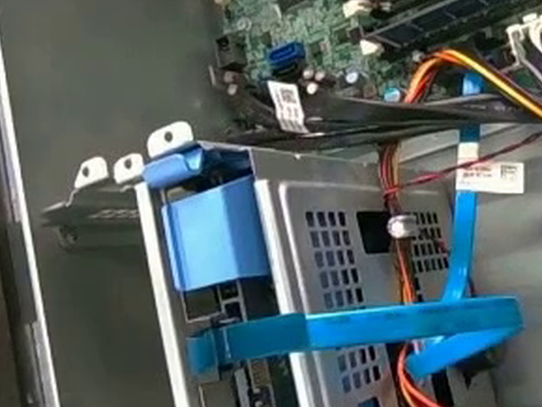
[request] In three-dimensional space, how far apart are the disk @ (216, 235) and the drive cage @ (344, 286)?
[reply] 5.0 cm.
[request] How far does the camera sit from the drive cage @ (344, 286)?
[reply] 24.1 cm.
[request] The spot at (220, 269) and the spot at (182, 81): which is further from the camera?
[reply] The spot at (182, 81).
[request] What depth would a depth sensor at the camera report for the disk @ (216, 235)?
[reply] 21.4 cm.
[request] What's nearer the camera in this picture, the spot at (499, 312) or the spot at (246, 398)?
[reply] The spot at (499, 312).
